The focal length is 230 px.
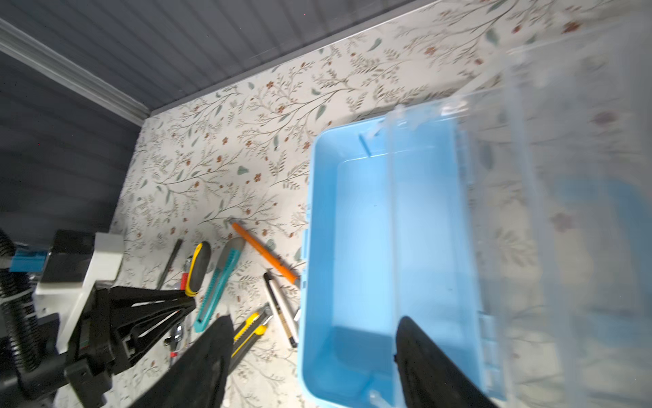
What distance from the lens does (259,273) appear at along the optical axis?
36.0cm

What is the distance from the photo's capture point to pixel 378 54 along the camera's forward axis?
1.212 ft

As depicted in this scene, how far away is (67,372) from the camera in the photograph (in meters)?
0.182

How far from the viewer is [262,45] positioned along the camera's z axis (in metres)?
0.501

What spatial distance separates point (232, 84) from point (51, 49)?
18.06 inches

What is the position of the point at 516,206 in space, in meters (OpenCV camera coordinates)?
(0.208, 0.007, 0.235)

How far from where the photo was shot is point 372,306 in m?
0.269

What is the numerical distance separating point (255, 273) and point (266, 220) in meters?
0.081

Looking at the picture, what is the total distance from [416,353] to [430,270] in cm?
20.3

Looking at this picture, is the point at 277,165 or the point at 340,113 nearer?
the point at 340,113

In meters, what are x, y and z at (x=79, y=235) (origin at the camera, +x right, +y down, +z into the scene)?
(-0.195, 0.028, 0.190)

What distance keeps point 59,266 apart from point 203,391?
0.620 ft

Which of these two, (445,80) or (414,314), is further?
(445,80)

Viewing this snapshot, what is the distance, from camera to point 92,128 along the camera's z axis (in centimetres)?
64.1

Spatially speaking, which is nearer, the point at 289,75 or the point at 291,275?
the point at 291,275

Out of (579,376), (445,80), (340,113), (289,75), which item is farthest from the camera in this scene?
(289,75)

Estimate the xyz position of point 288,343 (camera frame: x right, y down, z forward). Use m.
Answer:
(-0.034, 0.181, 0.306)

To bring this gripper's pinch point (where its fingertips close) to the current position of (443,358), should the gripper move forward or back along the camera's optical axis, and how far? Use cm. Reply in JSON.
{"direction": "back", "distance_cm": 2.6}

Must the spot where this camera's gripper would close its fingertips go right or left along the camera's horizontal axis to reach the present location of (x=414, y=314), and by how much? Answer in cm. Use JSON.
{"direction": "right", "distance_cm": 11.0}

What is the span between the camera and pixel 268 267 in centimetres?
35.4

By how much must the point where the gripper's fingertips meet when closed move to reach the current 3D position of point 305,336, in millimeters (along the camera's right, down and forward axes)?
(-7, 77, 133)

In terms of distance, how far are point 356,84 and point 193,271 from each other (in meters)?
0.346

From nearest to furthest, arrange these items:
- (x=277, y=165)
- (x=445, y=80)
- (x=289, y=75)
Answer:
(x=445, y=80), (x=277, y=165), (x=289, y=75)

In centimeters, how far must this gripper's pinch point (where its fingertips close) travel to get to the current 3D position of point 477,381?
16.3

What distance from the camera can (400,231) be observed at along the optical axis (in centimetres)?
27.7

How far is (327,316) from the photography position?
27.0 cm

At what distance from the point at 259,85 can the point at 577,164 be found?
1.648ft
